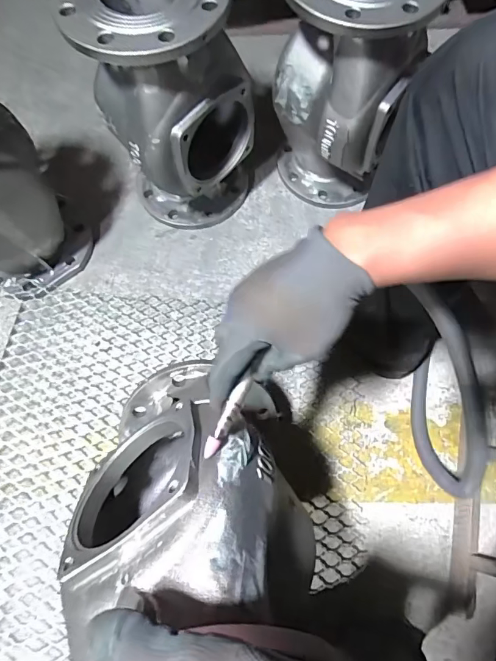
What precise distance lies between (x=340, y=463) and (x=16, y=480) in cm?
48.2

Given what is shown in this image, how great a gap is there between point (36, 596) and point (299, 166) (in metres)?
0.808

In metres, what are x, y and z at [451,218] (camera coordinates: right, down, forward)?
(0.136, -0.075, 0.276)

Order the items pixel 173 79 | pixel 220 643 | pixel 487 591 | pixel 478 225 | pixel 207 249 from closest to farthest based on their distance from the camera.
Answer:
pixel 220 643 → pixel 478 225 → pixel 173 79 → pixel 487 591 → pixel 207 249

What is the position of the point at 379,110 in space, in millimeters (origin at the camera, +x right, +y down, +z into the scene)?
(185, -310, 582)

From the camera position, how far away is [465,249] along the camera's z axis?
0.282m

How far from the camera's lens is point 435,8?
0.484 m

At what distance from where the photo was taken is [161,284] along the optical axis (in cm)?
78.6

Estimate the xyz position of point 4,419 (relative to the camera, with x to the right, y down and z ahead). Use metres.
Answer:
(-0.365, 0.133, 0.683)

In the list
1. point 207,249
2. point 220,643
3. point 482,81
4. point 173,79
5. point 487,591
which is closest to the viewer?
point 220,643

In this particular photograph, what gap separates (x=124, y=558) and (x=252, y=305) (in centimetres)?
22.1

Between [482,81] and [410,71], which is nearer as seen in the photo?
[482,81]

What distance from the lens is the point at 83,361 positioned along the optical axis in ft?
2.414

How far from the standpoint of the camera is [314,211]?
83.1 cm

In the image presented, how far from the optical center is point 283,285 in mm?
308

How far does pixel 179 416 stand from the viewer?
45.1cm

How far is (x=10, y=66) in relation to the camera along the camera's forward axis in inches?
38.21

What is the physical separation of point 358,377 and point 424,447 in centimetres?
14.6

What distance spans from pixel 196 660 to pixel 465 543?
1.786 ft

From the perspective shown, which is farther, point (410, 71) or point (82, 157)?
point (82, 157)

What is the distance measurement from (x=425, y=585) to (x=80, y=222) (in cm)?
82.8

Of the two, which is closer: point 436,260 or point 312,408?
point 436,260

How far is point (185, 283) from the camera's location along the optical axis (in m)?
0.784
